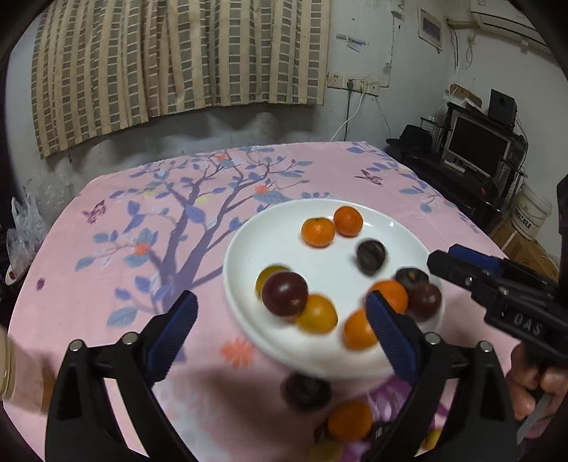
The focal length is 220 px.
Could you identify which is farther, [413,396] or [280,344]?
[280,344]

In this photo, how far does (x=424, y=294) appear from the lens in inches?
6.91

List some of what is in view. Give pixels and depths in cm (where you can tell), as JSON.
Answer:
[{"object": "orange", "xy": [350, 419]}, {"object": "worktop", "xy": [107, 227], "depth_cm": 29.4}]

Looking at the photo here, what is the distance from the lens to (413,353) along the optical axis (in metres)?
0.061

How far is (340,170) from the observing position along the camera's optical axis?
491 mm

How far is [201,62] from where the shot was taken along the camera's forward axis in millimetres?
593

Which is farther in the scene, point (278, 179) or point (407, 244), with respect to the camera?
point (278, 179)

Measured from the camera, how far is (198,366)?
0.161 metres

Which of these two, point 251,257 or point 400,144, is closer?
point 251,257

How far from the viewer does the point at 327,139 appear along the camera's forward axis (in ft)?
3.555

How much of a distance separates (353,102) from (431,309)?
115.3 cm

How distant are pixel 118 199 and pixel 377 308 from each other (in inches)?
18.53

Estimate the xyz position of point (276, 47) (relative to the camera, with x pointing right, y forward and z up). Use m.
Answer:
(-0.017, 0.612, 0.718)

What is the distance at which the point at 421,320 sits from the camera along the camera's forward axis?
178 mm

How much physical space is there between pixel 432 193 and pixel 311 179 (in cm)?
29.0

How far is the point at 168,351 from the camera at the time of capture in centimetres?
7.4

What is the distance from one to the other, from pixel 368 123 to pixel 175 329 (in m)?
1.313

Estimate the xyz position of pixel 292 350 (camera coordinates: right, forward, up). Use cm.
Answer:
(1.0, 16.7, -9.9)
